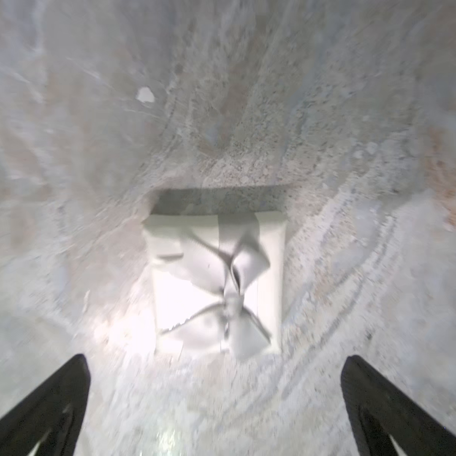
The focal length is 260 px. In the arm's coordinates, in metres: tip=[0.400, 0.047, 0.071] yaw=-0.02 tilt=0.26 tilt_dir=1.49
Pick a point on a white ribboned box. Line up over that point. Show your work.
White ribboned box: at (181, 300)
Going straight down, the gripper lands at: (211, 309)
Error right in the picture ≈ -0.016 m
Error up in the picture ≈ 0.005 m
Picture right, in the arm's axes = (cos(yaw), sin(yaw)) = (cos(-0.02), sin(-0.02)) = (1.000, -0.020)
Picture up, in the arm's axes = (-sin(yaw), cos(yaw)) = (0.020, 1.000)
Move = error right × picture right + error up × picture up = -0.016 × (1.000, -0.020) + 0.005 × (0.020, 1.000) = (-0.016, 0.005) m
Goal = tip + move = (0.400, 0.047) + (-0.016, 0.005) = (0.384, 0.052) m
Distance to move = √((-0.016)² + 0.005²) = 0.017 m
Lined up to begin with (within 0.02 m)? 0.017 < 0.02, so yes
